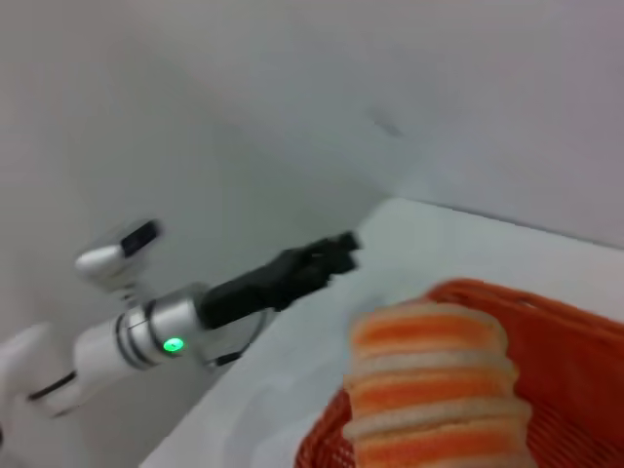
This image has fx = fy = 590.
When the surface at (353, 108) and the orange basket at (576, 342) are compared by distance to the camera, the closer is the orange basket at (576, 342).
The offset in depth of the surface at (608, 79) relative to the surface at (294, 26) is -0.204 m.
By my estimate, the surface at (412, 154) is 0.664 m from the camera.
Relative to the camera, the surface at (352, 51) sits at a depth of 0.577 m.
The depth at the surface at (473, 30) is 0.448 m.
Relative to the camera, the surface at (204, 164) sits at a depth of 1.038 m.
